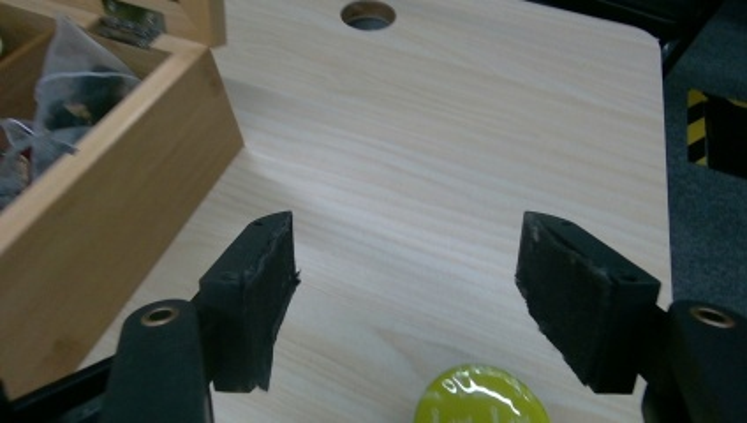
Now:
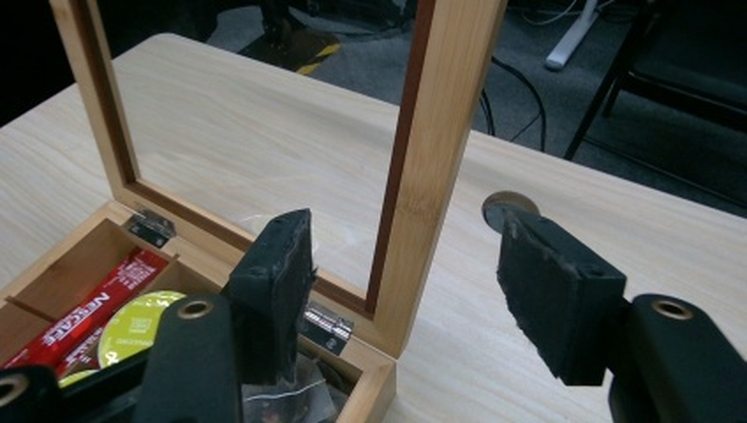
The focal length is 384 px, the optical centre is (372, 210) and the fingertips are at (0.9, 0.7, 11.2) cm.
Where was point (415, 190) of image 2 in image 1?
out of view
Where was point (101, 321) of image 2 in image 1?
out of view
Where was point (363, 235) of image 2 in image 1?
out of view
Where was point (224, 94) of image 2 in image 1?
out of view
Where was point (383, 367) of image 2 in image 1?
[194, 49]
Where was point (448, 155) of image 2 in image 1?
out of view
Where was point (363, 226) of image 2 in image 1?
out of view
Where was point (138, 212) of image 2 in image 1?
out of view
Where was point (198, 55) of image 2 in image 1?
out of view
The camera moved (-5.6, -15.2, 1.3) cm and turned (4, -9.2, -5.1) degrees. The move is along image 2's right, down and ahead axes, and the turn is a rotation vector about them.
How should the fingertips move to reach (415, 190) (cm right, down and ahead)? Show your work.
Match in image 1: out of view, so can't triangulate
Depth ≈ 14.5 cm
Right of the camera = (x − centre x) × depth ÷ focal length = (415 − 372) × 14.5 ÷ 384 = 1.6 cm
Down from the camera = (y − centre y) × depth ÷ focal length = (190 − 210) × 14.5 ÷ 384 = -0.8 cm
Offset = (right, down, depth) − fingertips = (1.6, -0.8, 14.5) − (0.9, 0.7, 11.2) = (0.7, -1.5, 3.3) cm
Would the fingertips close on that exact spot? no
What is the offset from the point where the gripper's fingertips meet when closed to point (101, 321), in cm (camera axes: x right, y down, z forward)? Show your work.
Match in image 1: out of view, so can't triangulate
Depth ≈ 23.7 cm
Right of the camera ≈ -16.9 cm
Down from the camera ≈ 6.9 cm
Offset = (right, down, depth) − fingertips = (-16.9, 6.9, 23.7) − (0.9, 0.7, 11.2) = (-17.8, 6.2, 12.5) cm
Would the fingertips close on that exact spot? no
